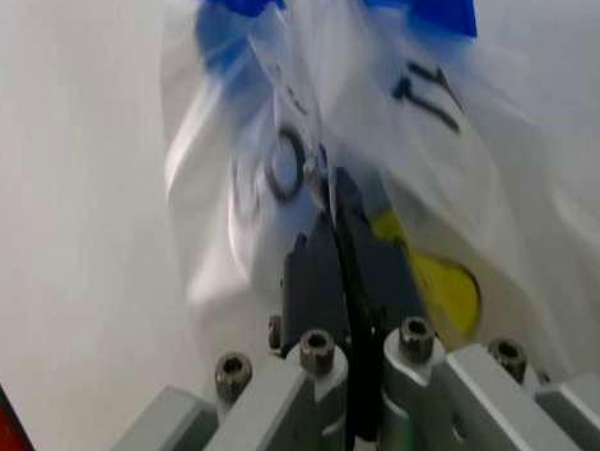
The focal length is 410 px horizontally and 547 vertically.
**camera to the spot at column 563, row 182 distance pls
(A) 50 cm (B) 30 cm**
B

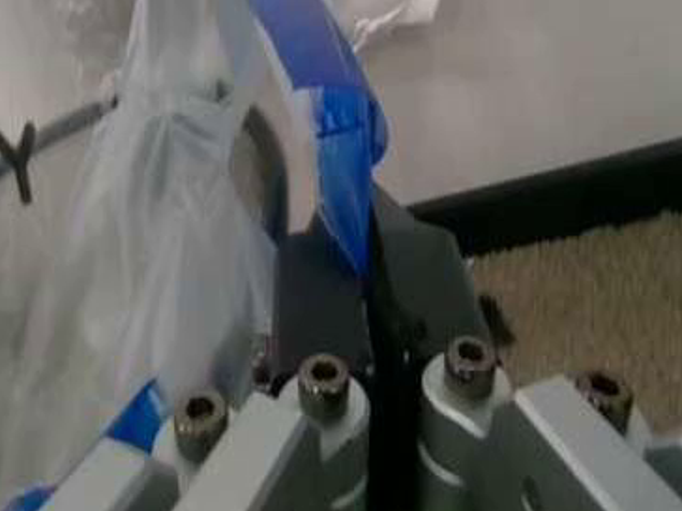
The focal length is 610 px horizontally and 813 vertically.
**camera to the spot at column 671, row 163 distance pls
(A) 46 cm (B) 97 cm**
A

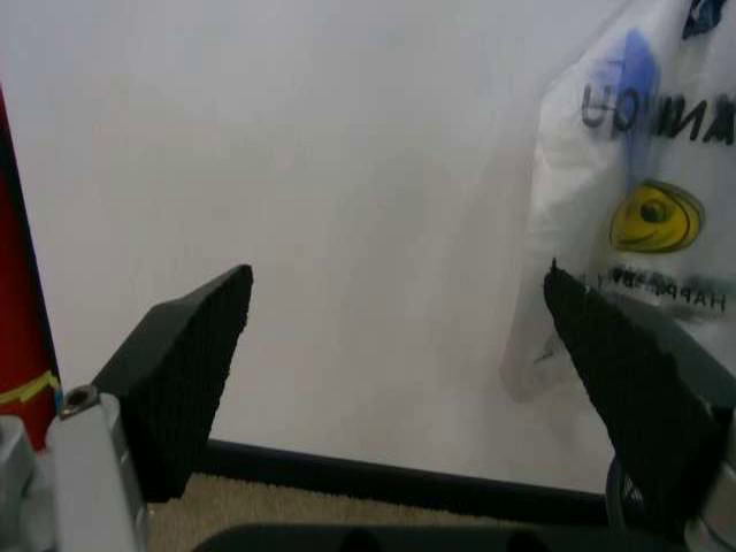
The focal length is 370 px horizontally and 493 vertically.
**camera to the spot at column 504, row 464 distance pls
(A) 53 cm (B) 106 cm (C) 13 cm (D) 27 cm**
A

